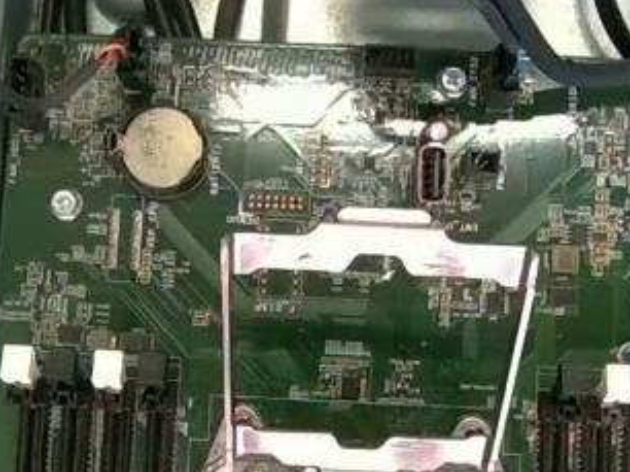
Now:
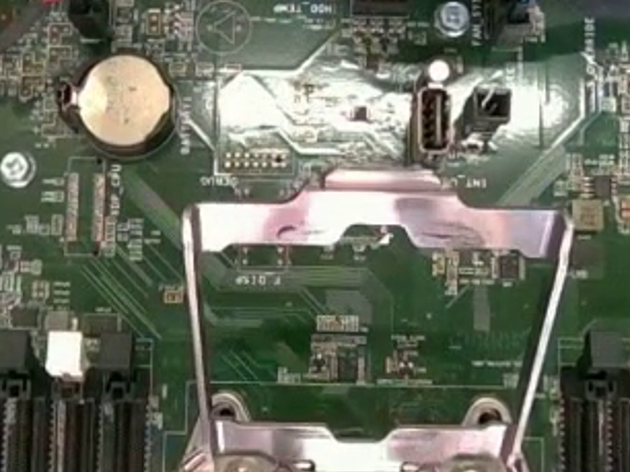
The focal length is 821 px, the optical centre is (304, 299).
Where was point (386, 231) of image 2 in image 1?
[387, 267]
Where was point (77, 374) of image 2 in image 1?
[117, 386]
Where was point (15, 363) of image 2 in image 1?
[64, 376]
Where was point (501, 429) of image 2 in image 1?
[482, 441]
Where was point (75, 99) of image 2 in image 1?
[119, 145]
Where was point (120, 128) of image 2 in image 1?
[158, 172]
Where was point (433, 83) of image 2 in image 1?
[433, 142]
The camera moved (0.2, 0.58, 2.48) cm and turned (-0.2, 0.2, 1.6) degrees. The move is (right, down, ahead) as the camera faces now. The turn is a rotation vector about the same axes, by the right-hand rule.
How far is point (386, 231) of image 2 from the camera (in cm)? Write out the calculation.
Same point in image 1: (387, 267)
Lens distortion: small
Without the rotation = (387, 267) rotated by (0.2, -0.2, -1.6) degrees = (383, 262)
Parallax in y = 262 - 231 = 31 px
Pixels from centre = 262 - 299 = -37 px
Depth = (focal length · move down - pixels from centre · move ahead) / parallax = (821 · 0.58 - (-37) · 2.48) / 31 = (476.18 - (-91.76)) / 31 = 567.94 / 31 = 18.3 cm
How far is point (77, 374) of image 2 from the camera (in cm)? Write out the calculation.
Same point in image 1: (117, 386)
Lens distortion: small
Without the rotation = (117, 386) rotated by (0.2, -0.2, -1.6) degrees = (117, 388)
Parallax in x = 117 - 77 = 40 px
Pixels from centre = 117 - 304 = -187 px
Depth = (focal length · move right - pixels from centre · move ahead) / parallax = (821 · 0.2 - (-187) · 2.48) / 40 = (164.2 - (-463.76)) / 40 = 627.96 / 40 = 15.7 cm
